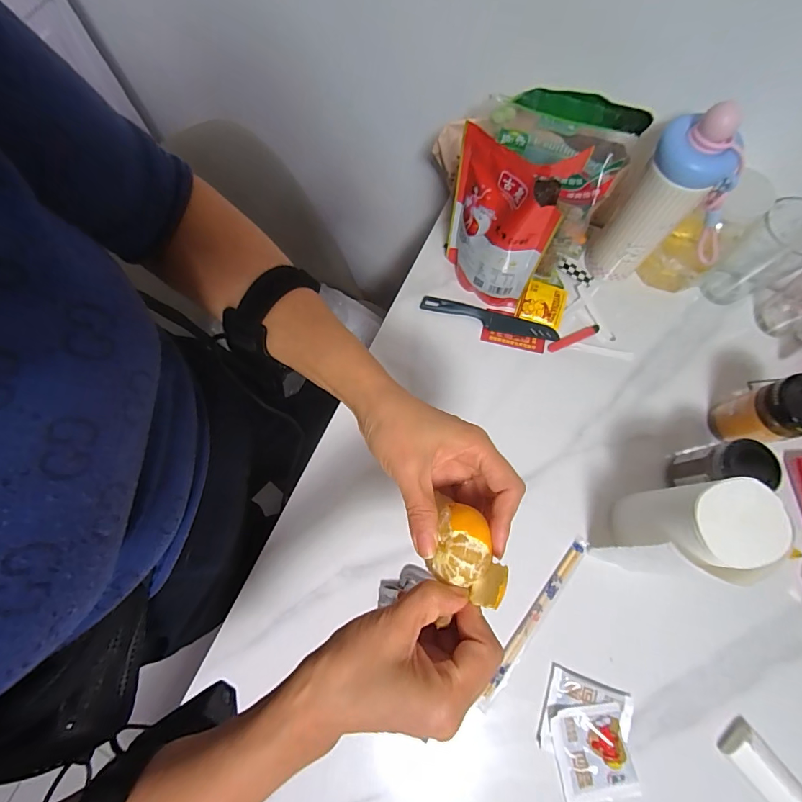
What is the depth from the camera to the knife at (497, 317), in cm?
57.9
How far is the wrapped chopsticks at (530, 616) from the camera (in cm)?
46.4
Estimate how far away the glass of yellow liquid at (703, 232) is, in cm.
53.1
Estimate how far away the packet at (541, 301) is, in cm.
58.3
